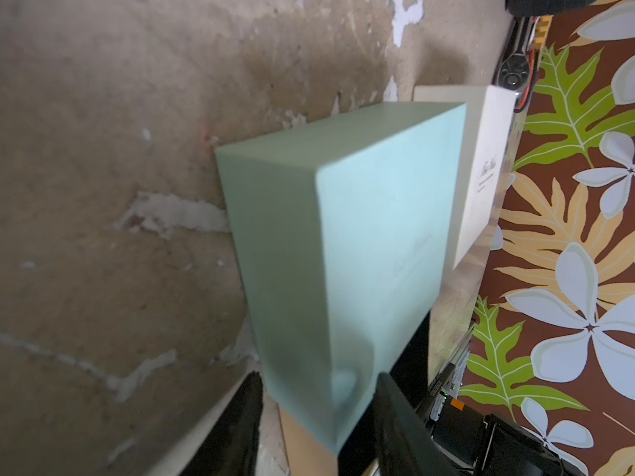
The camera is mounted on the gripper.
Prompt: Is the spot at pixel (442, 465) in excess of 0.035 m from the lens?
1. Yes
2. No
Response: 1. Yes

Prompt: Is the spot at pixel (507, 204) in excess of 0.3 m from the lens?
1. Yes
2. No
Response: 1. Yes

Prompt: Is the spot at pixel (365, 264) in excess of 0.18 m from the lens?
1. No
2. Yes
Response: 1. No

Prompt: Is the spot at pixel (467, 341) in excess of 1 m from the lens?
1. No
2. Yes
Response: 1. No

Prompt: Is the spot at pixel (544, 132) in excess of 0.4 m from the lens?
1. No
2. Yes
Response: 2. Yes

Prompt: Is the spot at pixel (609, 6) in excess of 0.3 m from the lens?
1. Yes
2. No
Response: 1. Yes

